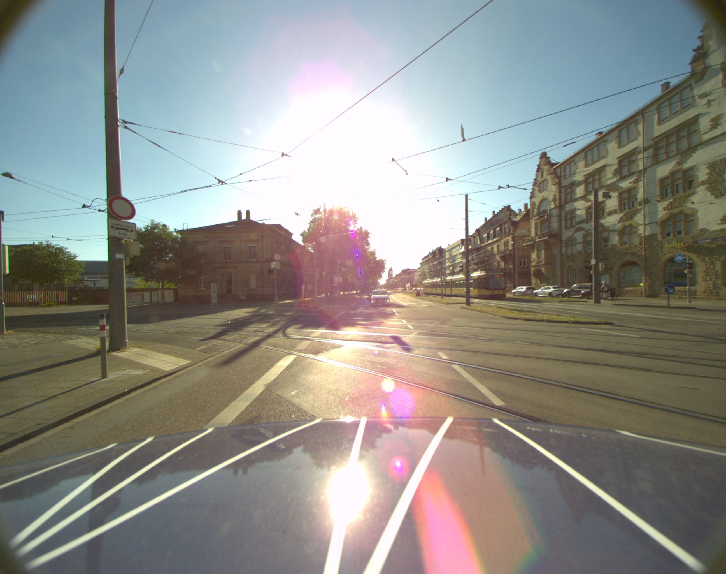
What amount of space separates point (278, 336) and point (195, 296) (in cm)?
3300

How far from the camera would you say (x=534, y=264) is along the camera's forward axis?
4022 centimetres

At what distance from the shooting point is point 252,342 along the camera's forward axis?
7913 mm

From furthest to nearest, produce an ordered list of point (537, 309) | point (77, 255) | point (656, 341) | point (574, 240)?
point (574, 240), point (77, 255), point (537, 309), point (656, 341)

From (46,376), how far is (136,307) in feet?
90.0

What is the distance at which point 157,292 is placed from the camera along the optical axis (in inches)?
1376

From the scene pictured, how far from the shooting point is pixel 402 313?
48.8 feet

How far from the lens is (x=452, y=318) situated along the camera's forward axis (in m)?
12.4

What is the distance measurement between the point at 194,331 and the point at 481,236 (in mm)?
65073

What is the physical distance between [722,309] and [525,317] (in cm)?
1126

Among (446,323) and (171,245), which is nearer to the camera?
(446,323)

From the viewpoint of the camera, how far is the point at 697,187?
20771 millimetres

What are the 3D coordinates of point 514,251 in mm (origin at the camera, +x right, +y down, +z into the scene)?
(28468, -7186, 48340)

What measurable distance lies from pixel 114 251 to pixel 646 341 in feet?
129

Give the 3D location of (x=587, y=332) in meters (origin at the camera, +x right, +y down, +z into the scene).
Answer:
(7.10, 1.34, 8.11)

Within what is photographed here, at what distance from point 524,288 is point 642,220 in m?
14.8

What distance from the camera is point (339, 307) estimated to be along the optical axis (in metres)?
23.8

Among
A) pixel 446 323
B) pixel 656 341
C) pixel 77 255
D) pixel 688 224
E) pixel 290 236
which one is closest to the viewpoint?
pixel 656 341

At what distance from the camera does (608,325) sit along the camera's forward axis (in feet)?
29.8

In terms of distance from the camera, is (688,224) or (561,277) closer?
(688,224)

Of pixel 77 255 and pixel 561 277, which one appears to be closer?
pixel 77 255

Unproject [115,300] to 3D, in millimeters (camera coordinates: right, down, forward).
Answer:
(-33882, 1367, 34751)

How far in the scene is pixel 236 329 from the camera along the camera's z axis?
10.6 metres
